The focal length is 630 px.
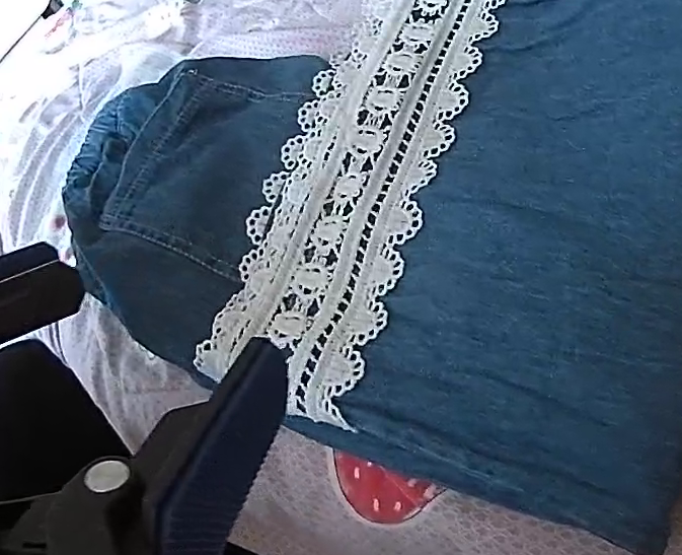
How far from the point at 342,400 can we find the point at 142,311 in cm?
11.7

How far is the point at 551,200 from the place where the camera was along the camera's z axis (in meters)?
0.191

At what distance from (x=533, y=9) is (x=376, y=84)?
0.074 m

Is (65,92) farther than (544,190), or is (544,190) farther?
(65,92)

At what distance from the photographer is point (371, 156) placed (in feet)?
0.777

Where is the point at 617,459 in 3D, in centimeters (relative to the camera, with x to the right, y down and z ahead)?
(6.8, 4.9, 14.5)

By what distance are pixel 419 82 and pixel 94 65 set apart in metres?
0.438

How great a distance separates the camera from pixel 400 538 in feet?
0.666

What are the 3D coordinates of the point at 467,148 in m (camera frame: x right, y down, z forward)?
(0.046, -0.047, 0.221)

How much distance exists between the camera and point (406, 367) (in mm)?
192

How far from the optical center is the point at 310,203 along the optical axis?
0.787ft

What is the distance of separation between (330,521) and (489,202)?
13.3 cm

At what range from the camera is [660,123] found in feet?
0.590

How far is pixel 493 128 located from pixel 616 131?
0.156 ft

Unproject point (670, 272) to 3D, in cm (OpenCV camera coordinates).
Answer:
(9.2, 0.0, 15.7)

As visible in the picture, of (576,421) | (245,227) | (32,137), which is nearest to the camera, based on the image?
(576,421)

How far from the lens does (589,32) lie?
21.6 cm

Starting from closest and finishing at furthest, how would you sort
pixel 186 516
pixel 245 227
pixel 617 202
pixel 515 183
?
pixel 186 516, pixel 617 202, pixel 515 183, pixel 245 227

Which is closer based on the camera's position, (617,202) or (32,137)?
(617,202)

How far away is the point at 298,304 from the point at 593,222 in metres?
0.107

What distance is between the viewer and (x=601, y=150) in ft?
0.624

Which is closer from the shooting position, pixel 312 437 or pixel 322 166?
pixel 312 437

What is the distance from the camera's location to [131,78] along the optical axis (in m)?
0.489
